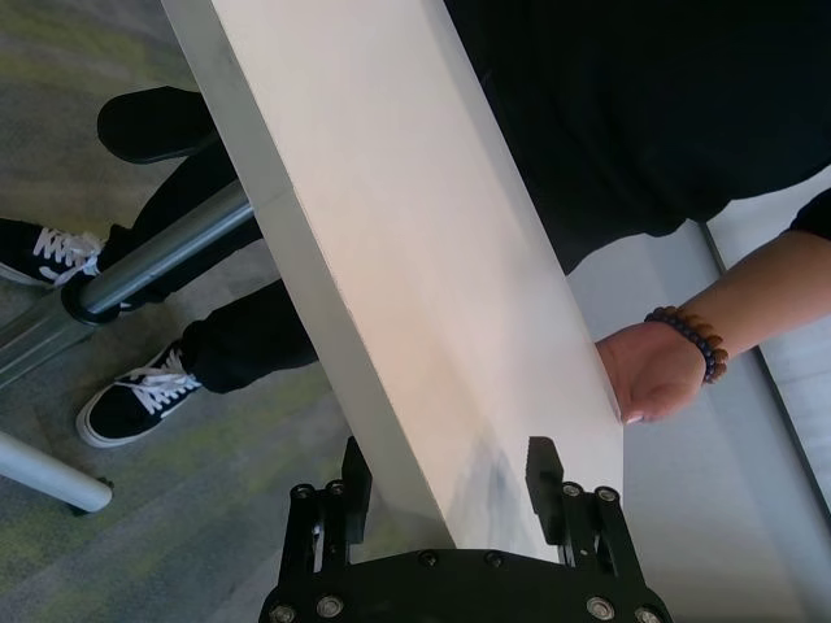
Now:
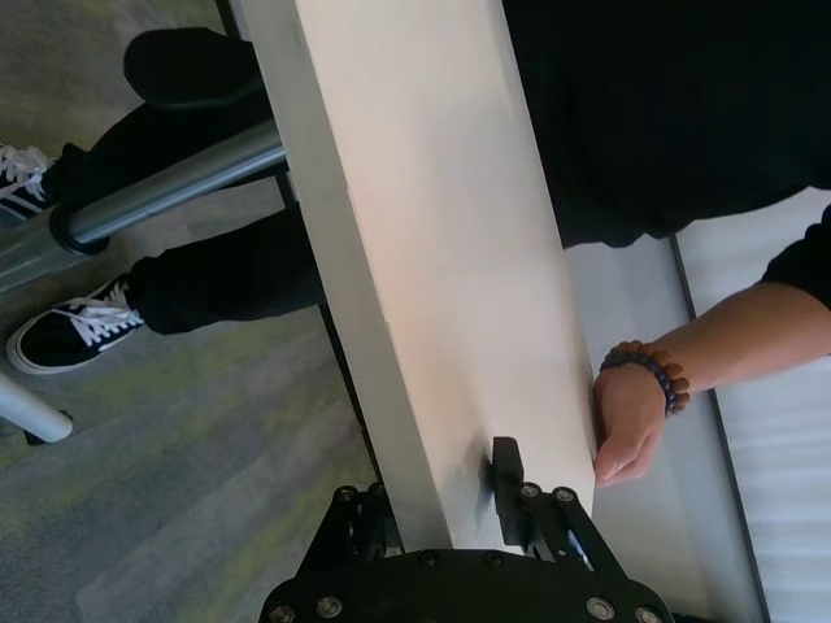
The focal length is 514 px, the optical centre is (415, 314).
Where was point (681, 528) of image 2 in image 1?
[762, 539]
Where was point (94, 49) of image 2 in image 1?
hidden
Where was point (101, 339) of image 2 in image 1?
[162, 406]
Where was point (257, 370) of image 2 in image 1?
[308, 421]
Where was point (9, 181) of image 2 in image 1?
[68, 266]
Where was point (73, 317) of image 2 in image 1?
[134, 387]
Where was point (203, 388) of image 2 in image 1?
[259, 444]
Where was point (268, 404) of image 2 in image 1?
[322, 453]
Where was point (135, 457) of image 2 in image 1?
[203, 520]
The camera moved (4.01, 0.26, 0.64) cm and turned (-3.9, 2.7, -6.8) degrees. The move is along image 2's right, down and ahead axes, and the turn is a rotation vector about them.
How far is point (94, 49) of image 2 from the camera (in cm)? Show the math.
Match in image 1: hidden, so can't triangulate
Depth by eye ≈ 106.5 cm
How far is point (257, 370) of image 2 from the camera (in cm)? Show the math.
Match in image 1: (308, 421)
Lens distortion: small
Without the rotation = (308, 421) rotated by (3.9, -2.7, 6.8) degrees = (274, 371)
Shift in x = 274 − 257 = 17 px
Pixels from centre = 274 − 415 = -141 px
Depth = (focal length × move right − pixels from centre × move ahead) ÷ shift = (514 × 4.01 − (-141) × 0.64) ÷ 17 = (2061.14 − (-90.24)) ÷ 17 = 2151.38 ÷ 17 = 126.6 cm
